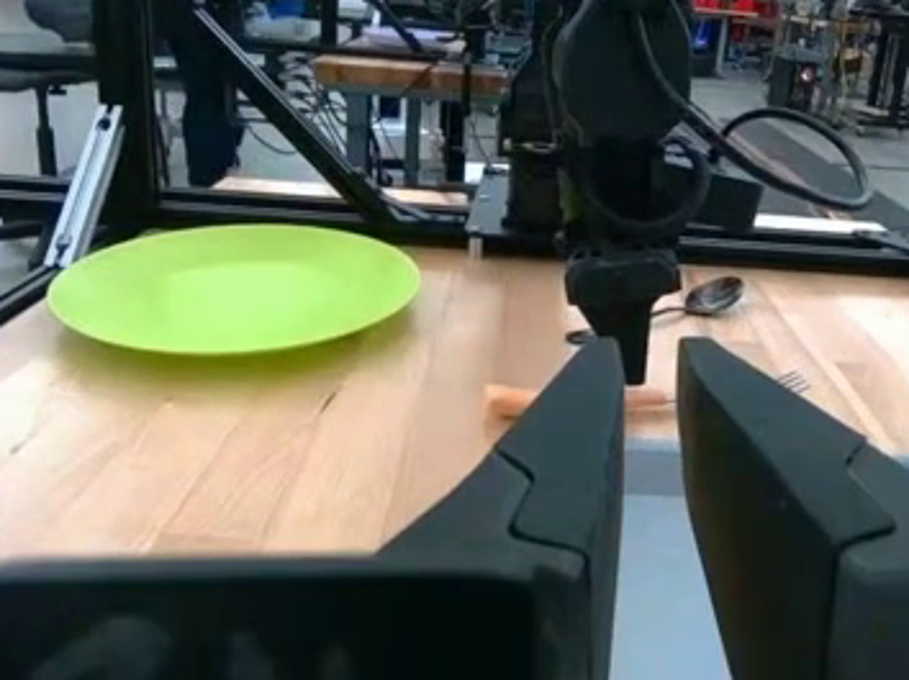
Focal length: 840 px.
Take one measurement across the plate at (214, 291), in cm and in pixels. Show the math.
Real size ≈ 24.2 cm
Opposite edges: (50, 291), (417, 291)
Size in the image = 417 − 50 = 367 px
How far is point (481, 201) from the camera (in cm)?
82.5
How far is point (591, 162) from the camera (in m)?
0.432
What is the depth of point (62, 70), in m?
2.632
